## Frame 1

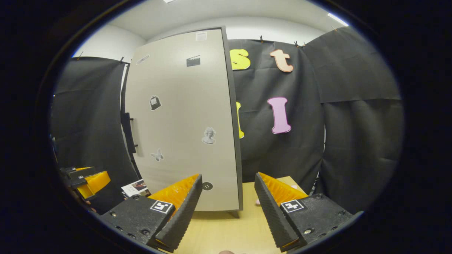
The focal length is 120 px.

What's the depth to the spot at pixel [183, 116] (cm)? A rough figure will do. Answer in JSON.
{"answer_cm": 33}
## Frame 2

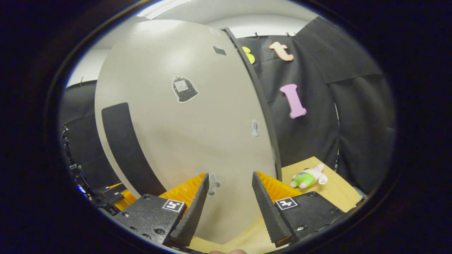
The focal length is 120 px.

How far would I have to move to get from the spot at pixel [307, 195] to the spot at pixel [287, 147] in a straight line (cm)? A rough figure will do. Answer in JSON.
{"answer_cm": 91}
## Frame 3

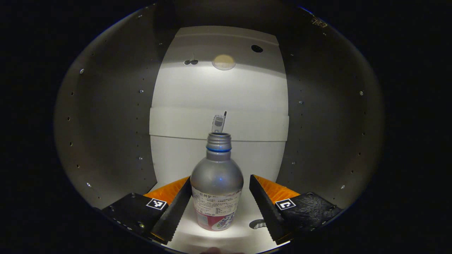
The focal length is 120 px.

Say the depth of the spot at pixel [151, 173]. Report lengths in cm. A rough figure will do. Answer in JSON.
{"answer_cm": 22}
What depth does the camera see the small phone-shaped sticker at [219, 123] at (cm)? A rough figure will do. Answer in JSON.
{"answer_cm": 22}
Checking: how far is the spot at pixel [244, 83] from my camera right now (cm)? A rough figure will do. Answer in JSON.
{"answer_cm": 24}
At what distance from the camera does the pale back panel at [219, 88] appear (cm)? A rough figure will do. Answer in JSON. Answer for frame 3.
{"answer_cm": 23}
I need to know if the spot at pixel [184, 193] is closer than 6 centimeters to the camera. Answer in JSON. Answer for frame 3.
{"answer": false}
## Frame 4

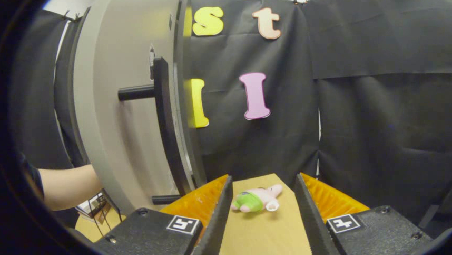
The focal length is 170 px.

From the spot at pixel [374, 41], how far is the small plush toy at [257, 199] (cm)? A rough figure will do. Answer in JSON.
{"answer_cm": 103}
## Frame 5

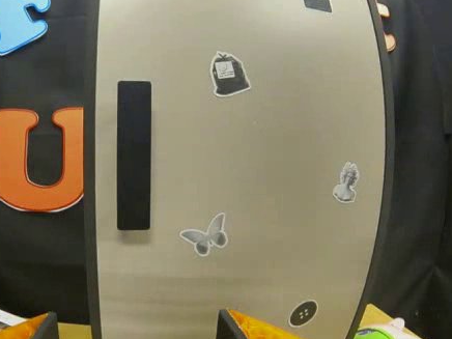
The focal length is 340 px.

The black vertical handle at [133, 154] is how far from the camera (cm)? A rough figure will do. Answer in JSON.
{"answer_cm": 31}
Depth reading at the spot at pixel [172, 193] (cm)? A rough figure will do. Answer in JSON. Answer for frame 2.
{"answer_cm": 9}
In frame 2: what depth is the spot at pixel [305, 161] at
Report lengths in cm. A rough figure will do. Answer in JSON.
{"answer_cm": 73}
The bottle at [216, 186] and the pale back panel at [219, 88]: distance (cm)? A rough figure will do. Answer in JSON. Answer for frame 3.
{"answer_cm": 21}
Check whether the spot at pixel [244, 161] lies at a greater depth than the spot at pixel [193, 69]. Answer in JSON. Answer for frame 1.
{"answer": true}
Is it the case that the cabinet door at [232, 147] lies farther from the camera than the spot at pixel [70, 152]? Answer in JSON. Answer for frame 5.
{"answer": false}
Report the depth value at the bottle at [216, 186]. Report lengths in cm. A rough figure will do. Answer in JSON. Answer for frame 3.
{"answer_cm": 9}
